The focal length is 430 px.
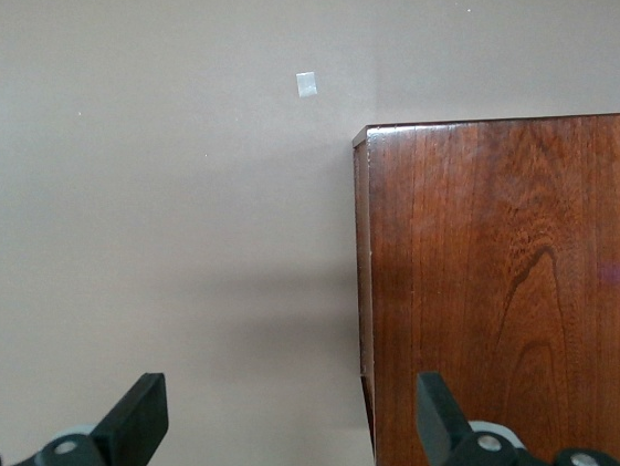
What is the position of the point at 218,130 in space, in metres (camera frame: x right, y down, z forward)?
(-0.124, -0.139, 0.579)

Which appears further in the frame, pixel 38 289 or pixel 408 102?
pixel 38 289

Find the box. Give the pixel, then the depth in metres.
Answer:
(514, 282), 0.388 metres

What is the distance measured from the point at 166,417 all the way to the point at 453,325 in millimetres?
304

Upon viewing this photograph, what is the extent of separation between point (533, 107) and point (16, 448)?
0.91 metres

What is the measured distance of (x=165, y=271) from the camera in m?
0.61

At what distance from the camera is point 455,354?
400 mm

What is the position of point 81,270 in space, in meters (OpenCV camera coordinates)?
(-0.331, 0.054, 0.614)

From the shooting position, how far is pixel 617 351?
15.62 inches

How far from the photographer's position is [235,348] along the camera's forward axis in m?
0.62

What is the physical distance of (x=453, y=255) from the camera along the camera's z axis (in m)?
0.39

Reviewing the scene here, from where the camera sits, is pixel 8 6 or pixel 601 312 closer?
pixel 601 312

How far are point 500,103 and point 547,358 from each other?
1.093ft

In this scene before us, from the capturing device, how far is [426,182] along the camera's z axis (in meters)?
0.38

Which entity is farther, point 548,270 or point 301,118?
point 301,118

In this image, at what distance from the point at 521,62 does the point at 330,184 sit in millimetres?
293

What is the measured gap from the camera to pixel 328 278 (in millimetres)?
605

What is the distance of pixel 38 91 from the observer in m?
0.58
